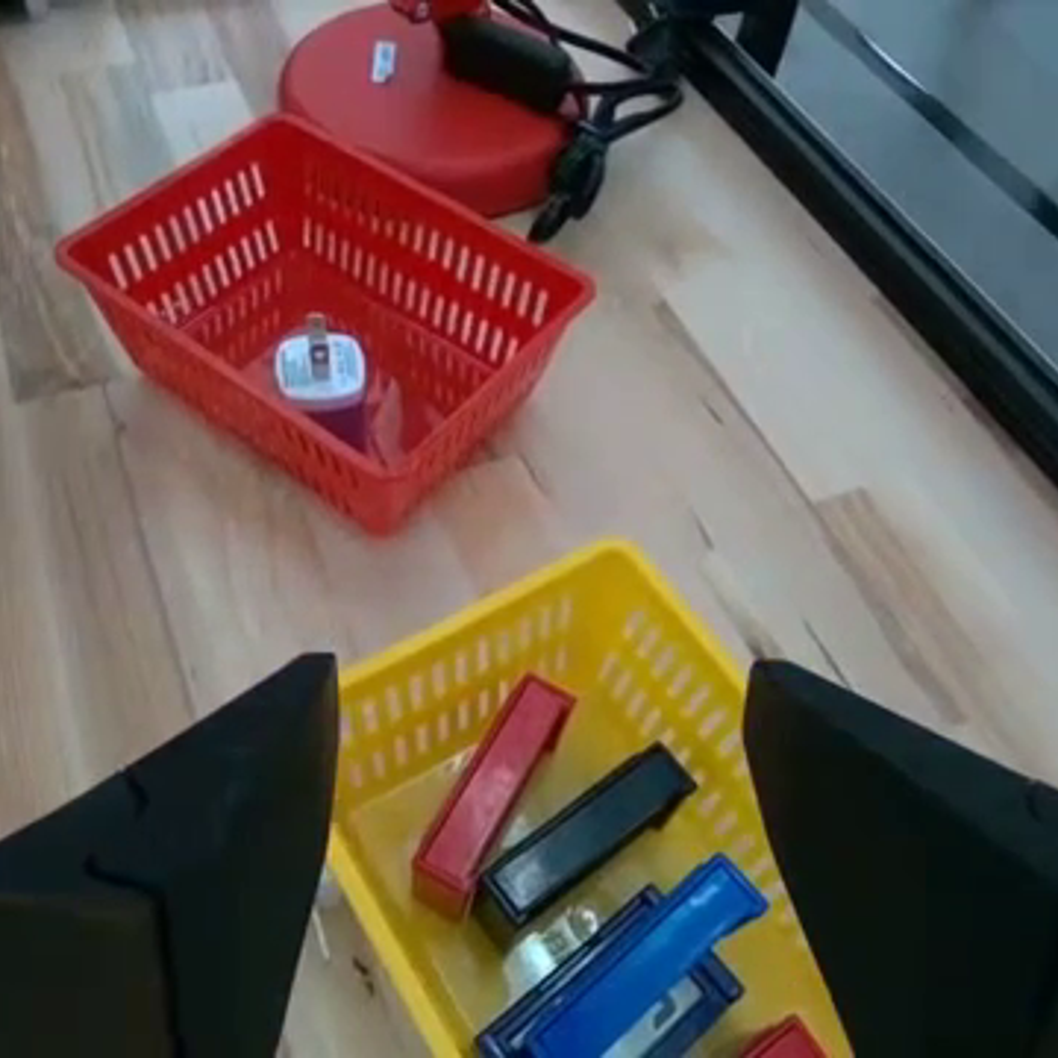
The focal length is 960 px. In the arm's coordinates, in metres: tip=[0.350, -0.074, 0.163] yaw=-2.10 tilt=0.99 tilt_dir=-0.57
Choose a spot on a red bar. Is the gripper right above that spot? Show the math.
Red bar: at (524, 736)
Where the gripper would land: (460, 993)
Offset right in the picture ≈ 0.016 m
Offset up in the picture ≈ 0.057 m
Picture right, in the arm's axes = (cos(yaw), sin(yaw)) = (cos(-2.10), sin(-2.10)) = (-0.505, -0.863)
Picture up, in the arm's axes = (-sin(yaw), cos(yaw)) = (0.863, -0.505)
Move = offset right × picture right + offset up × picture up = 0.016 × (-0.505, -0.863) + 0.057 × (0.863, -0.505) = (0.041, -0.043) m
New position = tip + move = (0.350, -0.074) + (0.041, -0.043) = (0.391, -0.117) m
Distance to move = √(0.041² + (-0.043)²) = 0.059 m
Lined up (within 0.02 m)? 0.059 ≥ 0.02, so no
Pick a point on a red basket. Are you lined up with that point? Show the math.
Red basket: at (283, 233)
Where the gripper would land: (460, 993)
Offset right in the picture ≈ -0.075 m
Offset up in the picture ≈ 0.285 m
Picture right, in the arm's axes = (cos(yaw), sin(yaw)) = (cos(-2.10), sin(-2.10)) = (-0.505, -0.863)
Picture up, in the arm's axes = (-sin(yaw), cos(yaw)) = (0.863, -0.505)
Move = offset right × picture right + offset up × picture up = -0.075 × (-0.505, -0.863) + 0.285 × (0.863, -0.505) = (0.284, -0.079) m
New position = tip + move = (0.350, -0.074) + (0.284, -0.079) = (0.634, -0.153) m
Distance to move = √(0.284² + (-0.079)²) = 0.295 m
Lined up (within 0.02 m)? 0.295 ≥ 0.02, so no
